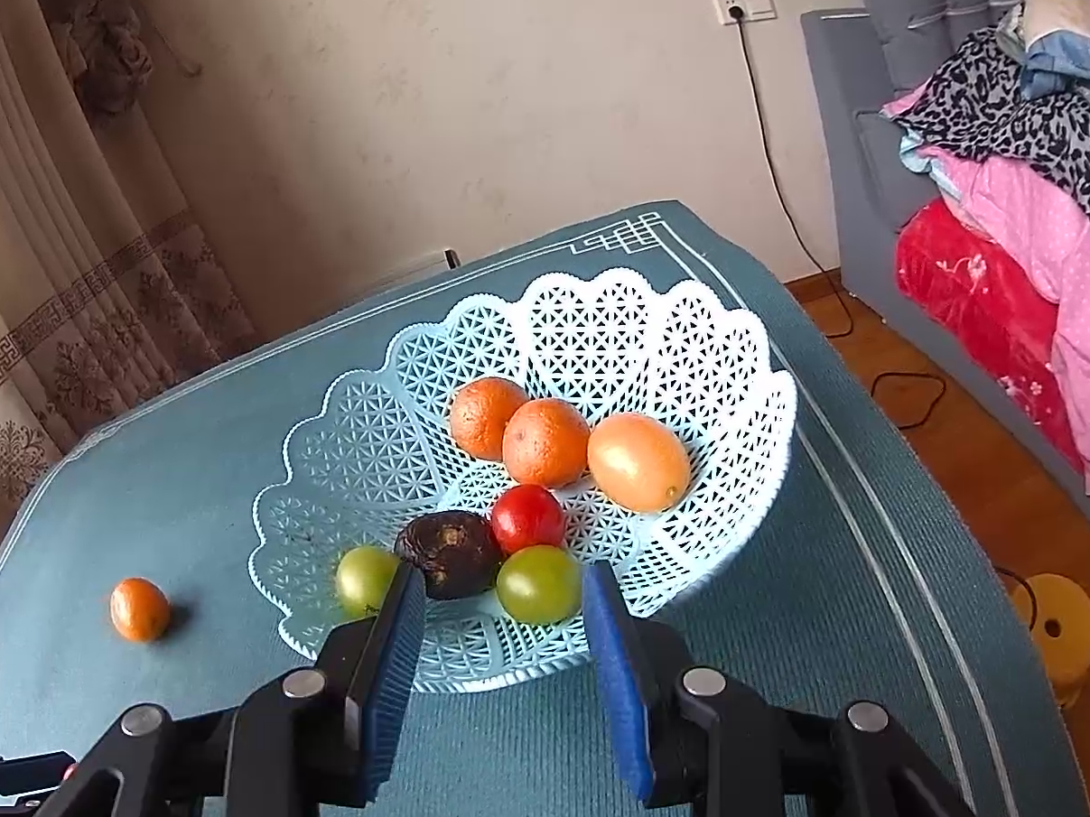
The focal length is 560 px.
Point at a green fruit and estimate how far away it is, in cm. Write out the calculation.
Location: (535, 580)
Opposite edges: (538, 545), (538, 625)
Size in the image = 625 - 545 = 80 px
Real size: about 2.7 cm
Depth = focal length * real size / size in the image = 560 * 2.7 / 80 = 18.9 cm
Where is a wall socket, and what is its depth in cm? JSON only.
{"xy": [757, 1], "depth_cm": 99.8}
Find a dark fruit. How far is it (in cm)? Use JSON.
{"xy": [455, 551], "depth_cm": 20.5}
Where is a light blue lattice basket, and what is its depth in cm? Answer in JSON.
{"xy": [606, 343], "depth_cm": 26.9}
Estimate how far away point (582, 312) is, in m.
0.274
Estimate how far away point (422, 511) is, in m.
0.262
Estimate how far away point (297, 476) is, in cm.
24.2
